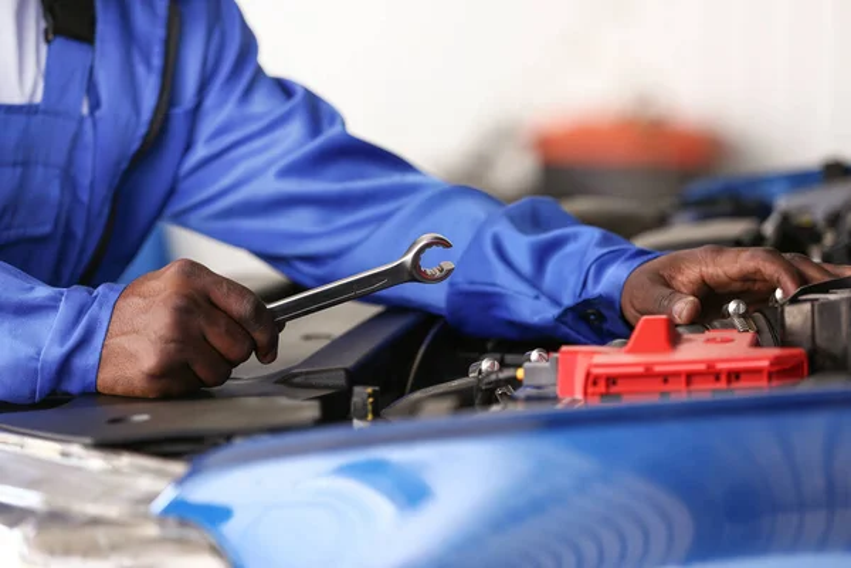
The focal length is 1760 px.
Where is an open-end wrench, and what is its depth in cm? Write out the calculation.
Location: (368, 281)
Opposite edges: (273, 314), (451, 246)
Size in pixels = √((451 - 273)² + (314 - 246)²) = 191 px
True size ≈ 12.0 cm
Depth = focal length × true size / size in pixels = 1760 × 12.0 / 191 = 110.6 cm
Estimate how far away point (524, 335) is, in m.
1.312
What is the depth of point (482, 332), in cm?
132.8
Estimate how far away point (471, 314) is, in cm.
132.8
